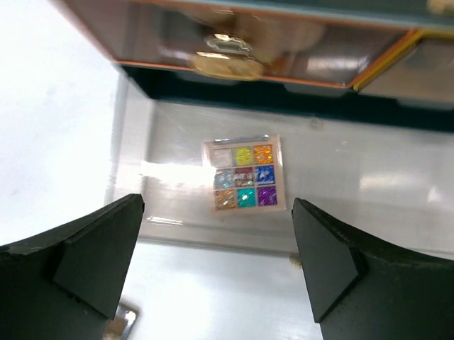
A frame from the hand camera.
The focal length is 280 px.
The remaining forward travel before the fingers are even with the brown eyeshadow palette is 100 mm.
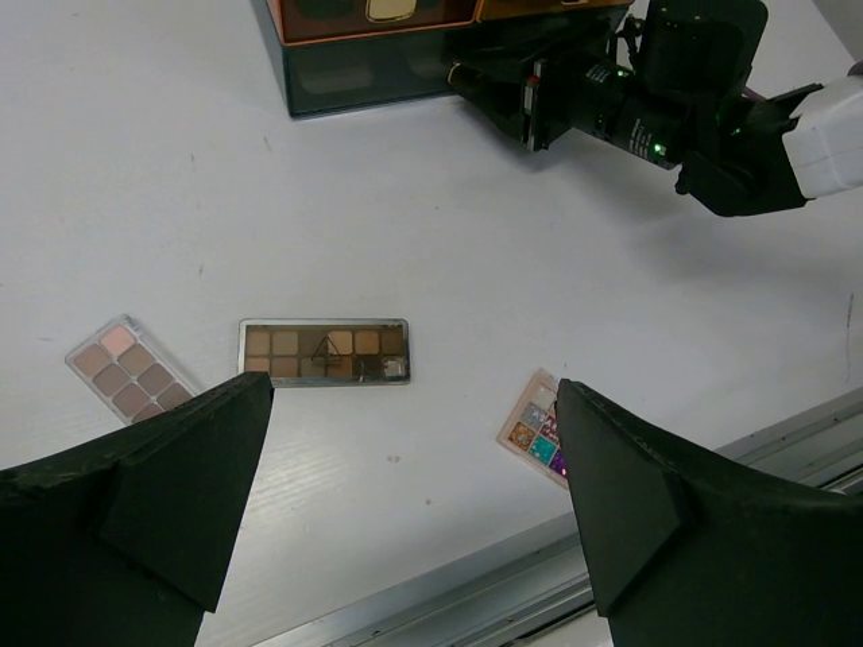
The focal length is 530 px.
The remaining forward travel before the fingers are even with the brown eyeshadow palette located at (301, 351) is 161 mm.
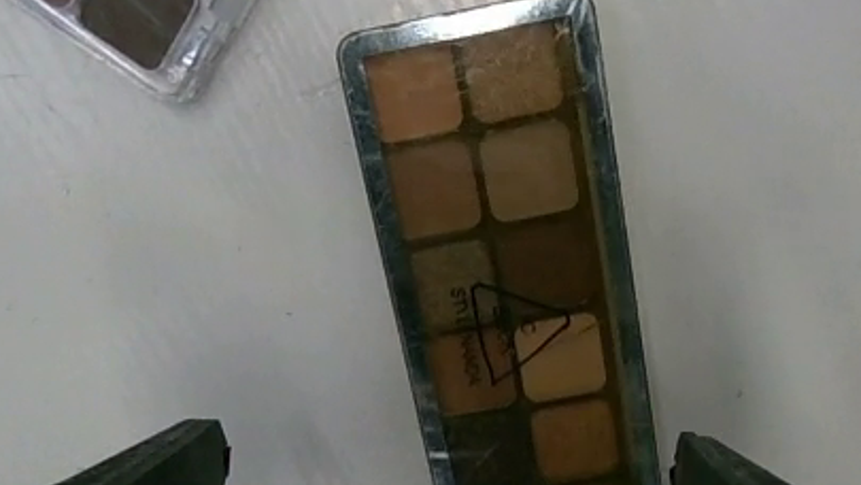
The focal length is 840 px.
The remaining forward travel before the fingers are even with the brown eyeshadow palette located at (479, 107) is 67 mm.
